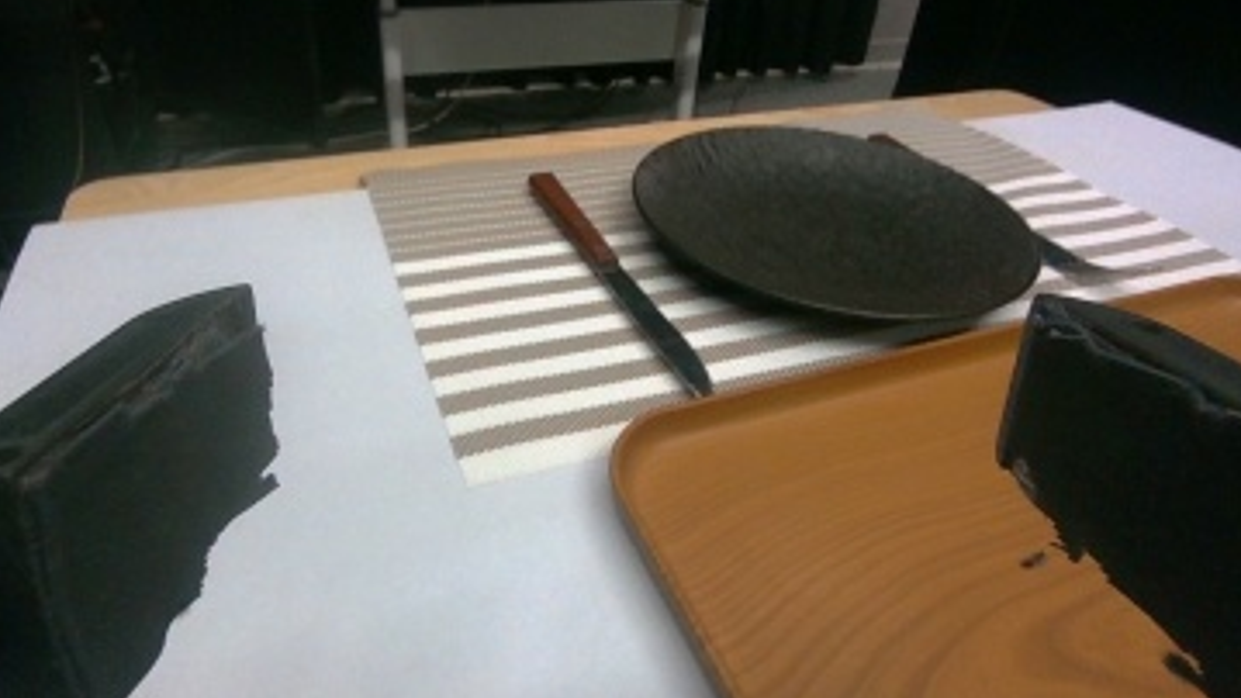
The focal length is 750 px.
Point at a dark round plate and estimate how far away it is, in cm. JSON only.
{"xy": [814, 215], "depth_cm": 41.8}
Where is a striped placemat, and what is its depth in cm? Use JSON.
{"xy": [544, 371], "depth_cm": 31.1}
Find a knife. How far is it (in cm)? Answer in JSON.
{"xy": [661, 336], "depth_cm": 32.7}
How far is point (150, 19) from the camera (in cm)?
162.0
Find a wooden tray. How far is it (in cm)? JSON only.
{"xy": [865, 575], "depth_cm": 23.3}
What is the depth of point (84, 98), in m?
1.283
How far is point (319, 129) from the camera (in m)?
1.721
